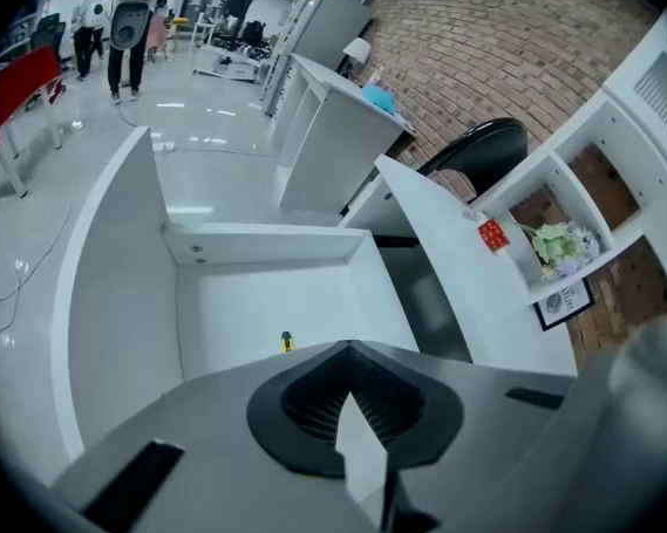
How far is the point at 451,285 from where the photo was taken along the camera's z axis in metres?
0.143

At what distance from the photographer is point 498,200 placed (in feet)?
1.125

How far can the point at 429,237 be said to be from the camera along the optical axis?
0.159 m

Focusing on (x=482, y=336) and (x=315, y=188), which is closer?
(x=482, y=336)

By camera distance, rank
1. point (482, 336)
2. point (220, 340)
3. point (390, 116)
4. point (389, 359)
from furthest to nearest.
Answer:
point (390, 116), point (220, 340), point (482, 336), point (389, 359)

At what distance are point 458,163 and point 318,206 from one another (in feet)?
3.154

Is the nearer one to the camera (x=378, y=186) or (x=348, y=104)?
(x=378, y=186)

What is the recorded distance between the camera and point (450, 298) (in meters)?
0.142

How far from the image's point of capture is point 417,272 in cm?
55.5

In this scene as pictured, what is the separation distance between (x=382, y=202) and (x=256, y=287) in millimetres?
238

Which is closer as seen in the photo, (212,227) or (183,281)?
(212,227)

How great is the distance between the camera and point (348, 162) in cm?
86.1

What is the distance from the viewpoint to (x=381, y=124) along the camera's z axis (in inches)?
26.59

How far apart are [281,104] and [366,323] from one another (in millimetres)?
1651

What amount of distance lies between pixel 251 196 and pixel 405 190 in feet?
3.473

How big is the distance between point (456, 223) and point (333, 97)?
27.57 inches

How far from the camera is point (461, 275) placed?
0.155 m

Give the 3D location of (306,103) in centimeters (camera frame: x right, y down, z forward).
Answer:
(-15.2, -82.8, 69.3)

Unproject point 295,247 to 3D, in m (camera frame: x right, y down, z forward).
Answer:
(-0.057, -0.028, 0.264)

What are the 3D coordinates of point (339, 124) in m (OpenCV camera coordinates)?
(0.018, -0.627, 0.645)

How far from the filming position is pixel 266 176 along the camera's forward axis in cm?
111.7

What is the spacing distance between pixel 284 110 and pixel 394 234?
56.66 inches

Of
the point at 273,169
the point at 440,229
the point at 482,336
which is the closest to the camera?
the point at 482,336
